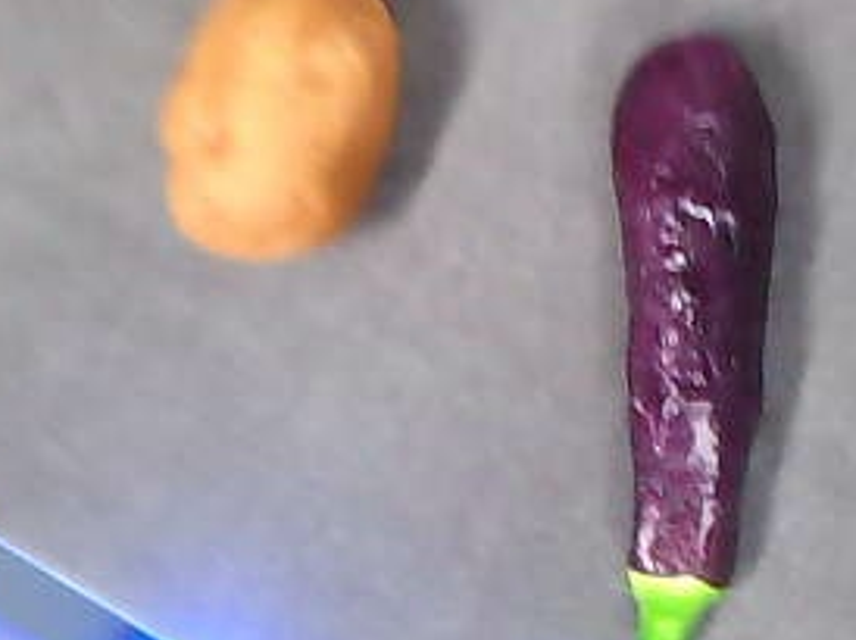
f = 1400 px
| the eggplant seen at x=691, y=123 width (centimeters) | 3.5 |
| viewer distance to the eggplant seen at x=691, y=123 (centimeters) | 36.5 |
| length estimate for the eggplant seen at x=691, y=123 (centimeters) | 15.0 |
